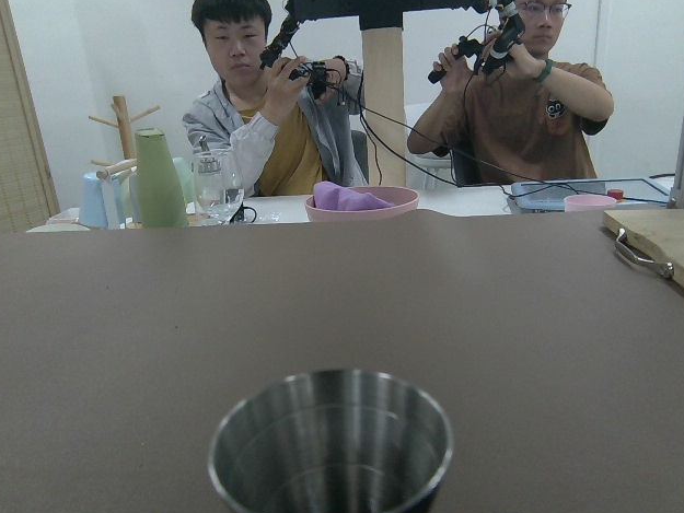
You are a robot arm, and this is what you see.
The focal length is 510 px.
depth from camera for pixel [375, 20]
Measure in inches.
45.9 inches

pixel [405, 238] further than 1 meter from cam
no

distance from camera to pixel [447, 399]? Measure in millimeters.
301 millimeters

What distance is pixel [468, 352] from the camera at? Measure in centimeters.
35.1 centimeters

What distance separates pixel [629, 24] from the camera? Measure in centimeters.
229.5 centimeters

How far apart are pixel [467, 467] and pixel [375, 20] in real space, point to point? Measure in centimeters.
112.1 centimeters

